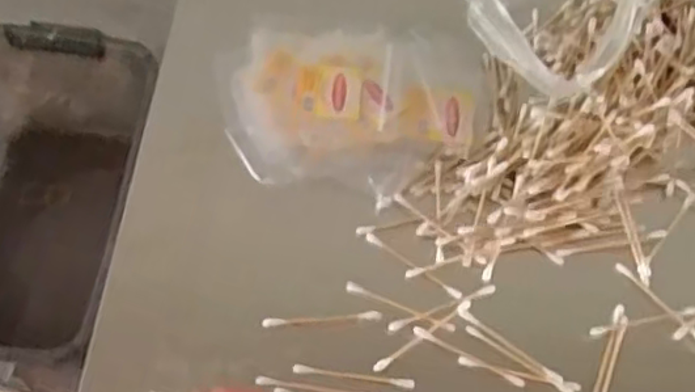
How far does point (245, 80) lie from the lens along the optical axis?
525 mm

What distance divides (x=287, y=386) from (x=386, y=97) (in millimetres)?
195

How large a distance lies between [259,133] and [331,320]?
0.130 m

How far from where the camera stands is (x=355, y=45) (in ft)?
1.754

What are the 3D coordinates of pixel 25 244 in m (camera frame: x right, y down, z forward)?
(-0.425, 0.064, 1.020)

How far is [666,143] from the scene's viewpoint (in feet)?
1.663

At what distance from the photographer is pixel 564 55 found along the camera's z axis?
0.539 metres

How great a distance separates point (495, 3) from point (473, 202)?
0.428 feet

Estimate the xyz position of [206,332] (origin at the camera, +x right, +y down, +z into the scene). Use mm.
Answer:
(-85, 82, 467)

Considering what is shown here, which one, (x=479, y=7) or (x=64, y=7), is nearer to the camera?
(x=479, y=7)

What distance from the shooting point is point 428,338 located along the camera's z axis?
1.532 ft

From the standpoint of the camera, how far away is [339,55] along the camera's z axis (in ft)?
1.737

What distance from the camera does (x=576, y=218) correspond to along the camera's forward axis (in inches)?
19.48

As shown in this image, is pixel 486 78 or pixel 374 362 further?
pixel 486 78

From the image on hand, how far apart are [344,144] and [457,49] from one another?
0.355ft

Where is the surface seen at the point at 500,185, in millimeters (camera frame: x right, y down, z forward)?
(99, -7, 502)

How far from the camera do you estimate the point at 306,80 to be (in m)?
0.518

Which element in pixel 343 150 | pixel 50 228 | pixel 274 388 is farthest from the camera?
pixel 50 228

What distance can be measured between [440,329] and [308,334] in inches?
3.18

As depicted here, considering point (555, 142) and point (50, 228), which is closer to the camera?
point (555, 142)

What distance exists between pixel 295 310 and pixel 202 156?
4.61 inches

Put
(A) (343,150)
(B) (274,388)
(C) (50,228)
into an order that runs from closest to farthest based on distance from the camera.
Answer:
(B) (274,388), (A) (343,150), (C) (50,228)

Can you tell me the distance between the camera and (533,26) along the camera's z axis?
555 millimetres
